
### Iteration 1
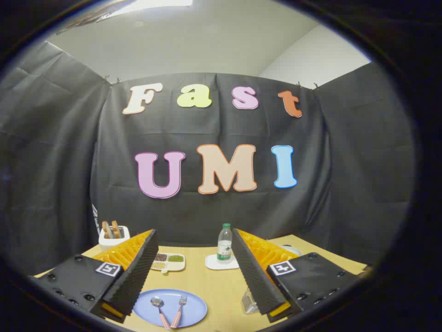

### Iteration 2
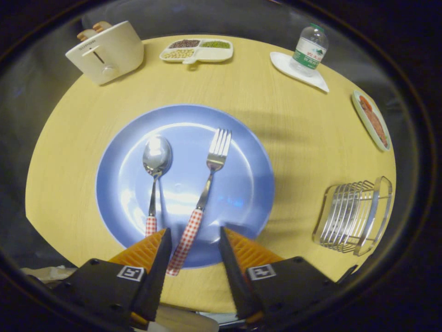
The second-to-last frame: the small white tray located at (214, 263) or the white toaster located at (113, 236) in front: The white toaster.
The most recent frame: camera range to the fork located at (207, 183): 17.0 cm.
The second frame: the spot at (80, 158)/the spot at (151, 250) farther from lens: The spot at (80, 158).
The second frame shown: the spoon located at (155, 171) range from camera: 16.7 cm.
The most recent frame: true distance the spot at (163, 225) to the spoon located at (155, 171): 7.6 cm.
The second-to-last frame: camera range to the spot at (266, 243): 10.5 cm.
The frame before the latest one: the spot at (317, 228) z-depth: 79.0 cm.
